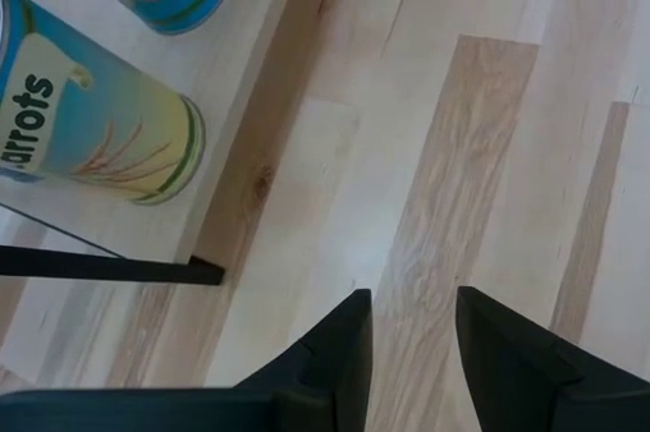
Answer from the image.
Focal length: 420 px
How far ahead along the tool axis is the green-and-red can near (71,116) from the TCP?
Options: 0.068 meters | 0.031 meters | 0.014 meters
0.068 meters
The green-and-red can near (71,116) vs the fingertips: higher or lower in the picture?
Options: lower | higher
higher
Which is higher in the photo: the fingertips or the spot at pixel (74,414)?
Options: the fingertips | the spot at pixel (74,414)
the fingertips
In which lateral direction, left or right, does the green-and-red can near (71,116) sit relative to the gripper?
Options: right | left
left
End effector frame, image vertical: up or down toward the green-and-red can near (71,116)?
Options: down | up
up
